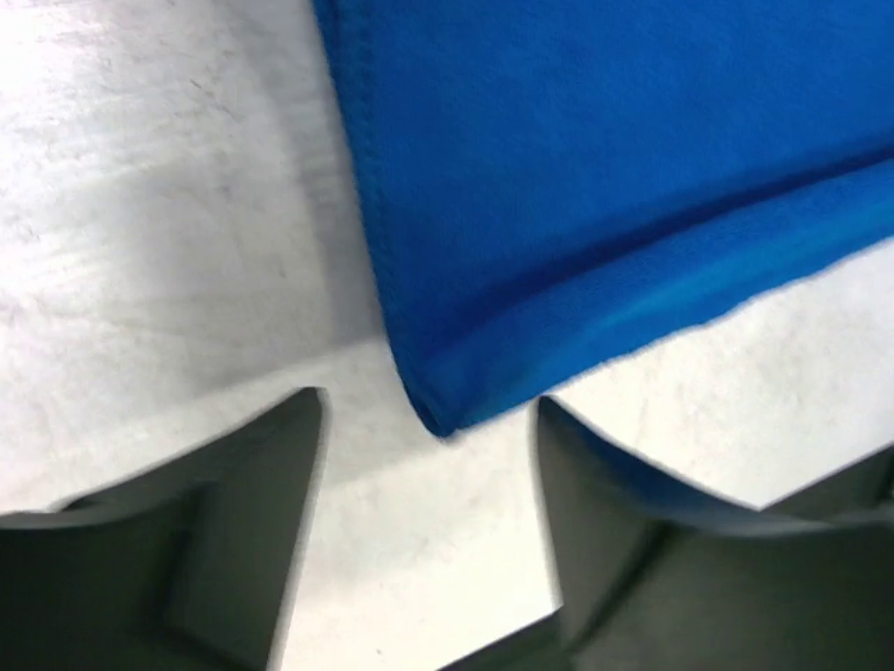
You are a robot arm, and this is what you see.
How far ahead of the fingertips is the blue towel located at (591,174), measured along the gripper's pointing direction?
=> The approach-axis offset between the TCP and the blue towel is 2.6 inches.
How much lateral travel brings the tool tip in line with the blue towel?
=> The lateral move that lines the hand up with the blue towel is 1.9 inches right.
